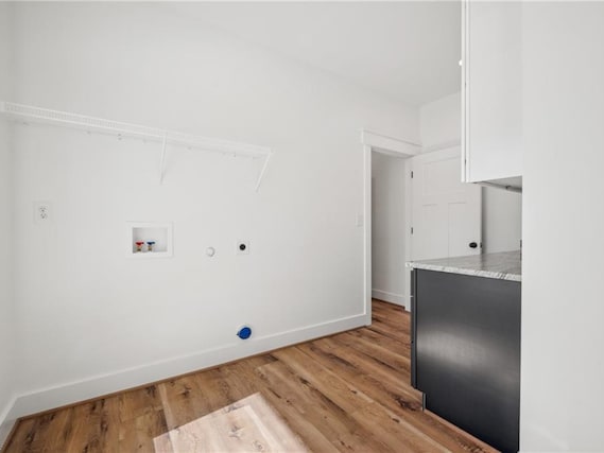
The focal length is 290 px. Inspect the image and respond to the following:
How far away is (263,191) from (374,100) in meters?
1.69

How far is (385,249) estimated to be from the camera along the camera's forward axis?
13.5 ft

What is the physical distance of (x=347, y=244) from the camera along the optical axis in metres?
2.93

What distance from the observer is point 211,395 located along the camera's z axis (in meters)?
1.80

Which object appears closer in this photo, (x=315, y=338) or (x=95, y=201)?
(x=95, y=201)

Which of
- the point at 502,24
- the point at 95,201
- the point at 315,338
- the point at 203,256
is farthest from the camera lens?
the point at 315,338

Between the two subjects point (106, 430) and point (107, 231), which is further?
point (107, 231)

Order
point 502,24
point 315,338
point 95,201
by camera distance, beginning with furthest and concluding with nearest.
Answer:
1. point 315,338
2. point 95,201
3. point 502,24

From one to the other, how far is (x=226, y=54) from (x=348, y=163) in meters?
1.44

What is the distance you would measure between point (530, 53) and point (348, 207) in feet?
6.56

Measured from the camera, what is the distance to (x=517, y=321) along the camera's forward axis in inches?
47.7

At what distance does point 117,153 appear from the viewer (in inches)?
72.0

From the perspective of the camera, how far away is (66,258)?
5.54 feet

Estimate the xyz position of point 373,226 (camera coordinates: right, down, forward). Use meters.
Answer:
(1.06, 0.00, 4.32)

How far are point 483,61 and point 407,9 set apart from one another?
0.93 m

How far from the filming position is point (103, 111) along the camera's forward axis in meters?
1.80

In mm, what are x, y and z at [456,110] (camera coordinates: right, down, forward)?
(1704, -1271, 3182)

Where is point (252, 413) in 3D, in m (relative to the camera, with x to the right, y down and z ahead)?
(-0.28, 1.04, 1.62)

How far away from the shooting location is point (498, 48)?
134 cm

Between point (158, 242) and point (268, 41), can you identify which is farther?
point (268, 41)

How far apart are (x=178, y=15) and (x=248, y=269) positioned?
75.6 inches

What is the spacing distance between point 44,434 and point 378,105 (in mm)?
3596

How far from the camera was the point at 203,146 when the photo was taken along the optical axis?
2.07m
